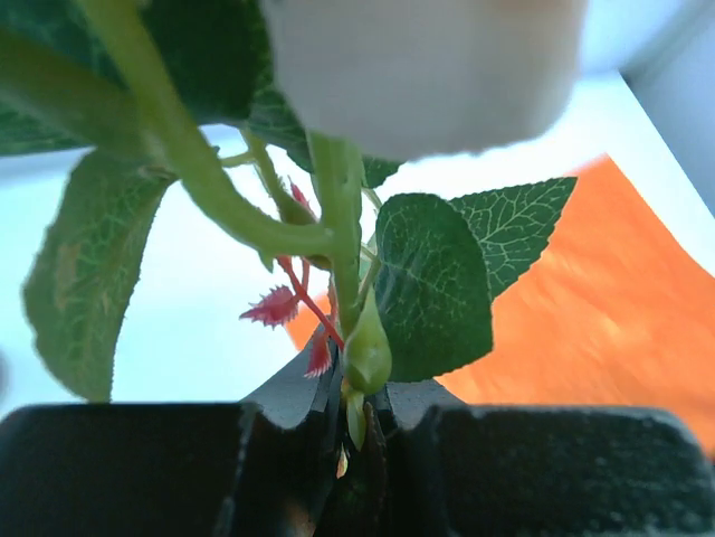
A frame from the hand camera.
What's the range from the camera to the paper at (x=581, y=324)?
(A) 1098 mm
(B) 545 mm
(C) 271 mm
B
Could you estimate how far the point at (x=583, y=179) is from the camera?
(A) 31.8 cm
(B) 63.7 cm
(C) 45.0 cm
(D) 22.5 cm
B
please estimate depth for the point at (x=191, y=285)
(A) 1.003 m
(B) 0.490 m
B
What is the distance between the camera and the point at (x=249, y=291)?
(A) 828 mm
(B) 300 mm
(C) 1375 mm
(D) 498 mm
D
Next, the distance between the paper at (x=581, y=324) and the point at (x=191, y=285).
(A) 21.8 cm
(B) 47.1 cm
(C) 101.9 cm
B
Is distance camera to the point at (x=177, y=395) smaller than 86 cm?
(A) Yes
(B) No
A
